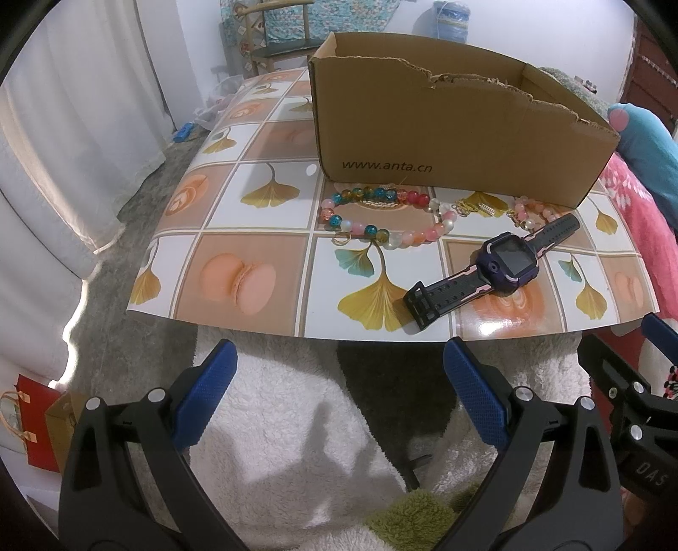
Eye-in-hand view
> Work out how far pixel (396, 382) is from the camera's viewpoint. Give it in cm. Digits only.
57.5
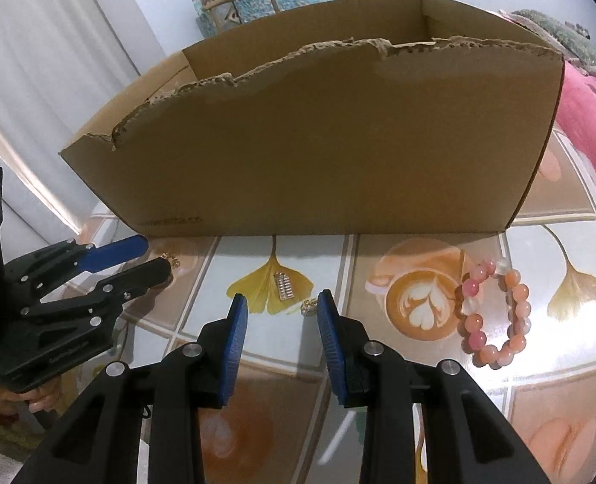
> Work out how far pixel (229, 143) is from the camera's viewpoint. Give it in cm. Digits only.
10.9
